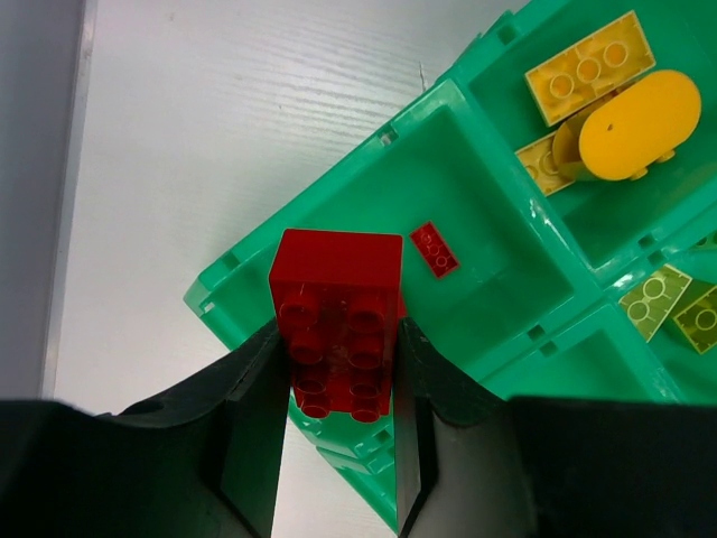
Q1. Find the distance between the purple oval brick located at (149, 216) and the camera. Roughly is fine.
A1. Not in view.

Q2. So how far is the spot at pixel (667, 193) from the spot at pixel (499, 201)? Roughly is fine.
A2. 82 mm.

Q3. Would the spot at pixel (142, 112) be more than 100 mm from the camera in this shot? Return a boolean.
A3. True

